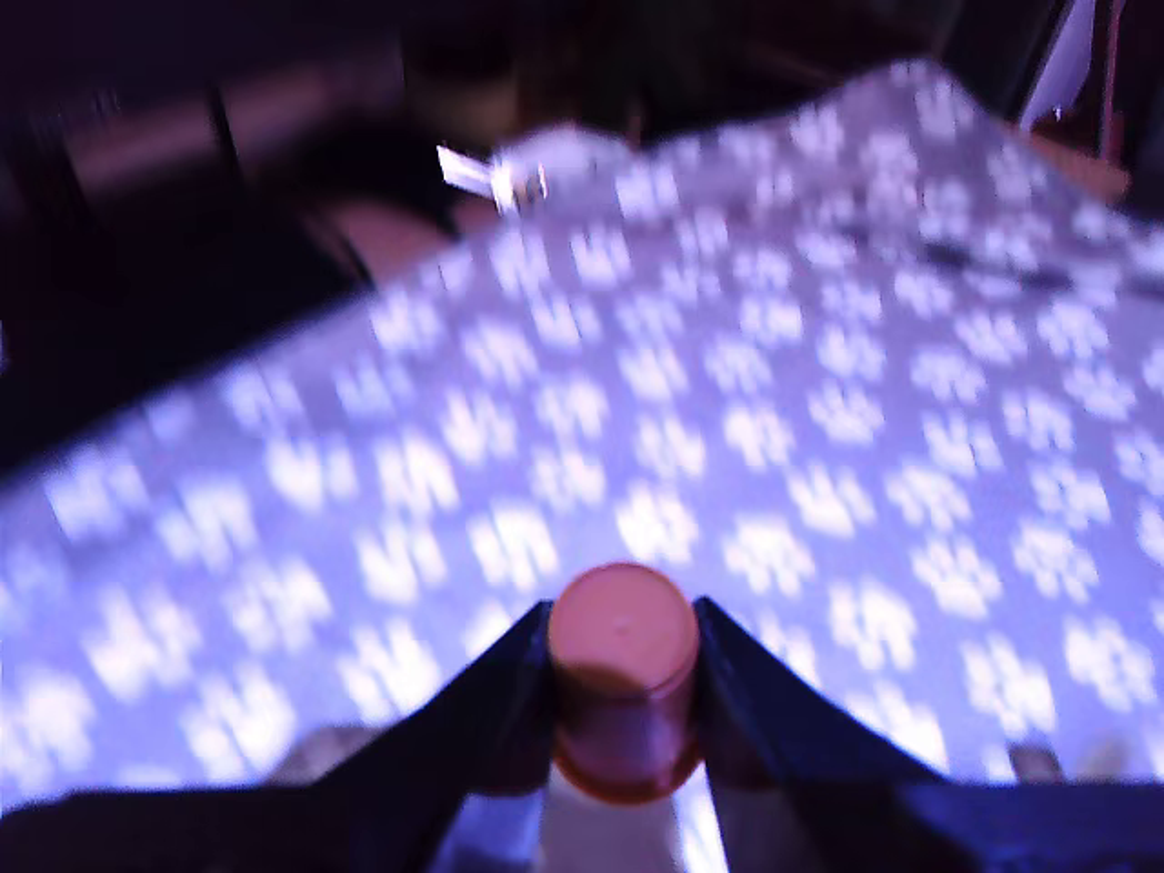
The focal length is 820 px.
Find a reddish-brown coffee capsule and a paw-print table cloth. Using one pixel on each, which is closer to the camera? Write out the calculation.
Reddish-brown coffee capsule: at (624, 632), depth ≈ 10.6 cm
Paw-print table cloth: at (822, 364), depth ≈ 39.2 cm
Compare the depths: 10.6 < 39.2
Closer: reddish-brown coffee capsule
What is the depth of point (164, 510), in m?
0.293
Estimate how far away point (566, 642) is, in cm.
10.5
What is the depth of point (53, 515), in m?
0.294
